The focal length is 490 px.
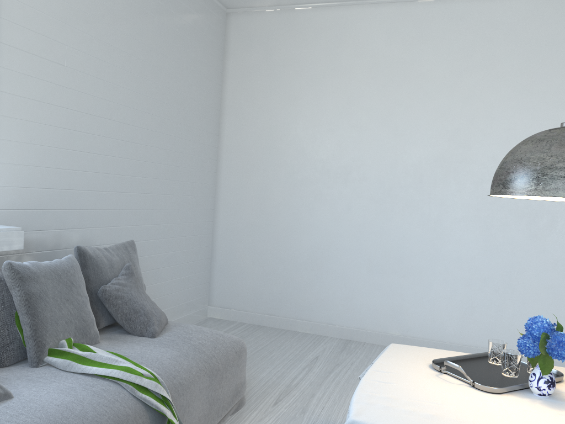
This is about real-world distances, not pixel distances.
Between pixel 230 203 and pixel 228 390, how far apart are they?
9.53 feet

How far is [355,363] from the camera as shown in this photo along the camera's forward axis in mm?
4614

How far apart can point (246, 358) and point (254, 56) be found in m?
3.61

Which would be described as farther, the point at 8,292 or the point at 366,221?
the point at 366,221

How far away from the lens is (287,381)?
13.3 feet

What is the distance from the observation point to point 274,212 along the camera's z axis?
18.6 feet

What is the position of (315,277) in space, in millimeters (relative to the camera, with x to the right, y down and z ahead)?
(377, 638, 5525)

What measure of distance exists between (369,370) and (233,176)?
3805 mm

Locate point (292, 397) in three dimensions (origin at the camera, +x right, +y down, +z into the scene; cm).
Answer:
(8, 135, 374)

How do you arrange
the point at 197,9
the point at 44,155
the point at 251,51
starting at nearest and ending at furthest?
1. the point at 44,155
2. the point at 197,9
3. the point at 251,51

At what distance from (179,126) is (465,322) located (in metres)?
3.56

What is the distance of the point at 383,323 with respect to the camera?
529cm

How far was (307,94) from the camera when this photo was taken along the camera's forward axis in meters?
5.51

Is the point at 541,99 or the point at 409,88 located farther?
the point at 409,88

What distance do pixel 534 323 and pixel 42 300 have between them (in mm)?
2489

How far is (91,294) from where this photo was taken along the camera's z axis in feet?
10.7

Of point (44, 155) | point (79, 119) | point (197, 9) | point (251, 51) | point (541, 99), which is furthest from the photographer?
point (251, 51)

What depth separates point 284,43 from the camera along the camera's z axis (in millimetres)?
5580

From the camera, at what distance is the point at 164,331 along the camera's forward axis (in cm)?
335

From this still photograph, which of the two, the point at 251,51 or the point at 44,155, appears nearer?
the point at 44,155

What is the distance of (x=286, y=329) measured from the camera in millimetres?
5616

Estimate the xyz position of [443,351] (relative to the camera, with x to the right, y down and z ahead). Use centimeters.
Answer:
(91, 74, 275)

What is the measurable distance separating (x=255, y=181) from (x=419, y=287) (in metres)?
2.19
